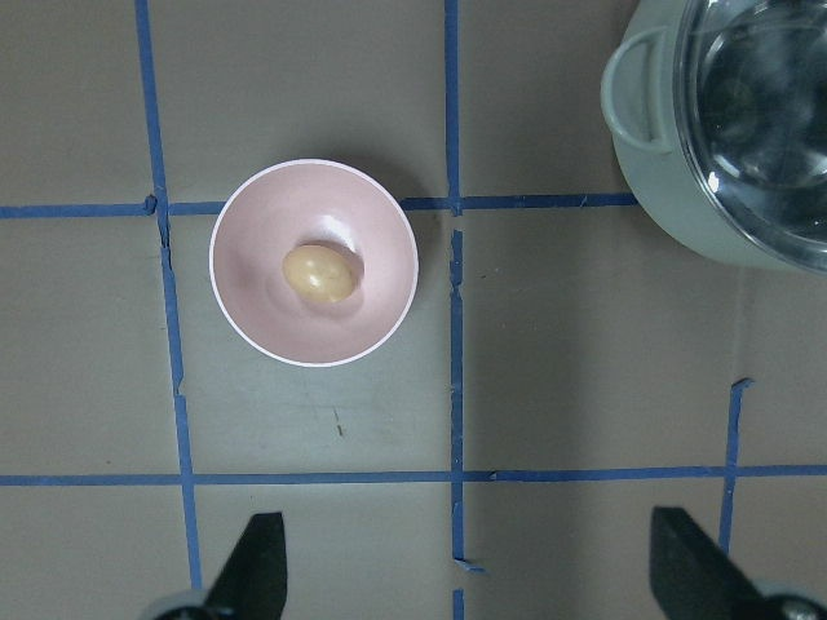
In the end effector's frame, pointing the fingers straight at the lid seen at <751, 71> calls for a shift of 22.2 centimetres to the right and 19.7 centimetres up.
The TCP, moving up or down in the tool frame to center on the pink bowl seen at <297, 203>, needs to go 10.7 centimetres up.
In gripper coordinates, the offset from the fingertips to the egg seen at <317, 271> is 9.1 centimetres to the left, 5.4 centimetres up and 30.5 centimetres forward.
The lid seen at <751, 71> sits 42.3 centimetres from the camera.
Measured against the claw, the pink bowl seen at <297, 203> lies left.
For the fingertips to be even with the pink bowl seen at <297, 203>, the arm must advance 32.4 centimetres.
